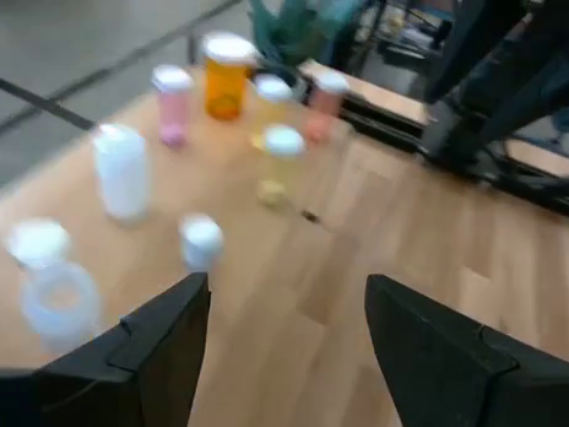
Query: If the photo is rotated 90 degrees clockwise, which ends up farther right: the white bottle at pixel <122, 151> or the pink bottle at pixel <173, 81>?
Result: the pink bottle
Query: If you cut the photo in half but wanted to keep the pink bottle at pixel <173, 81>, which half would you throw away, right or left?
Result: right
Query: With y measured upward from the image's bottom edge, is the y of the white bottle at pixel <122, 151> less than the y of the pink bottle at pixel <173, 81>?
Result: yes
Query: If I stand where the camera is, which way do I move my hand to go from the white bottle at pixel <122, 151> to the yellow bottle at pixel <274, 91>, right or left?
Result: right
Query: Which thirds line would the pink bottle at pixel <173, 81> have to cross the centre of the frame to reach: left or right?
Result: right
